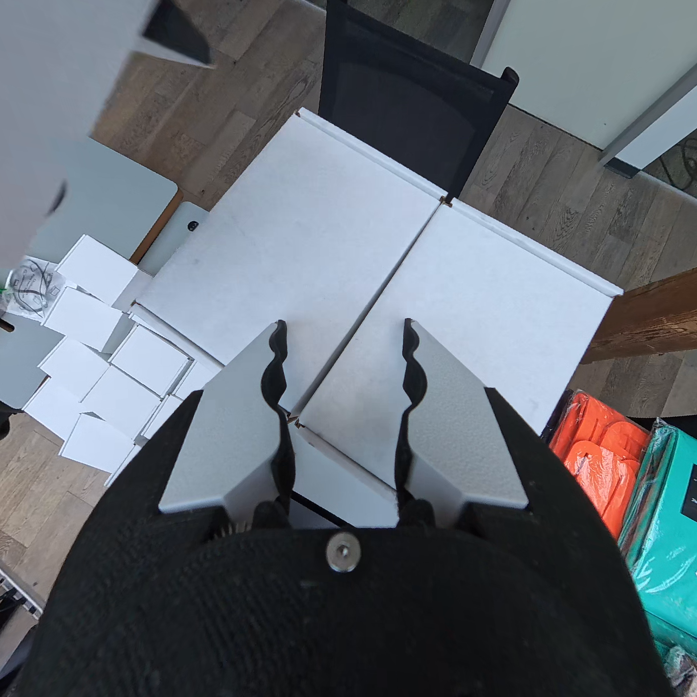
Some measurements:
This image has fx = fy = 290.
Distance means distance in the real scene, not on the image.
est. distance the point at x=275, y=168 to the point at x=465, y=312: 13.7 centimetres
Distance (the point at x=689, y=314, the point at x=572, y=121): 163.6 centimetres
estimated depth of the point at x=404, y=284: 15.9 centimetres
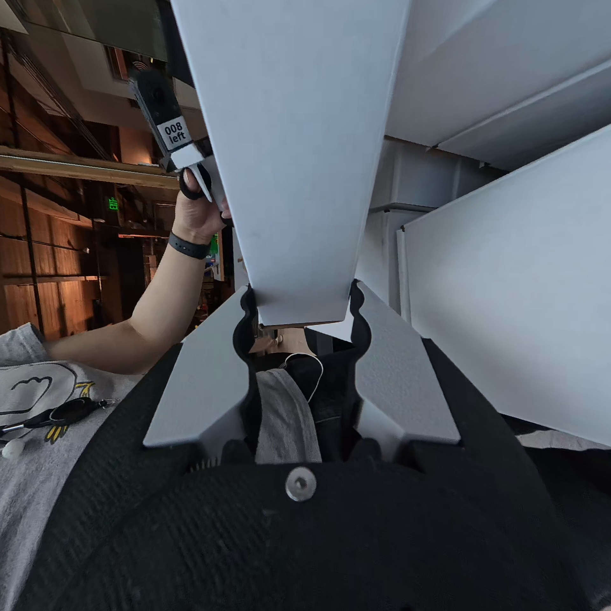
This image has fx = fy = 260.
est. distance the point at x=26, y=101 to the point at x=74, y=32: 248.8 centimetres
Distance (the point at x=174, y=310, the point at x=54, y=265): 617.7 centimetres
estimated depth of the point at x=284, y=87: 6.7 centimetres
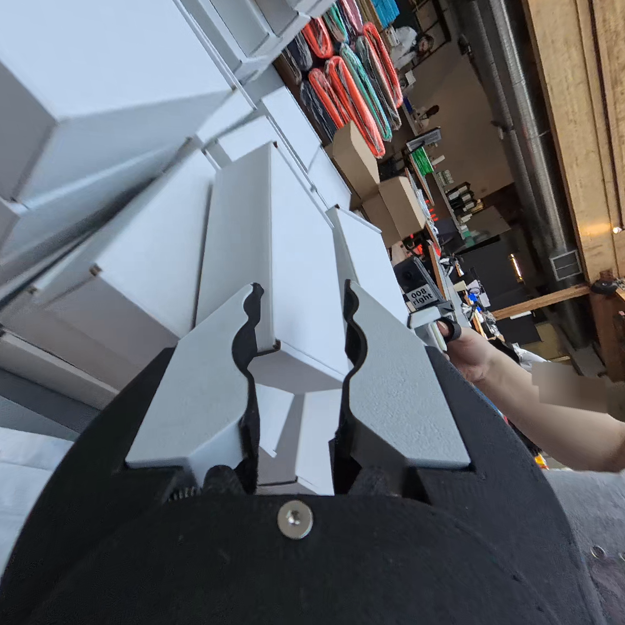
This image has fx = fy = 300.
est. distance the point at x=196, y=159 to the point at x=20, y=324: 16.3 centimetres
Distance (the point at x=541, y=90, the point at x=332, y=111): 623.6 centimetres
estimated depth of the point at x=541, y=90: 507.8 centimetres
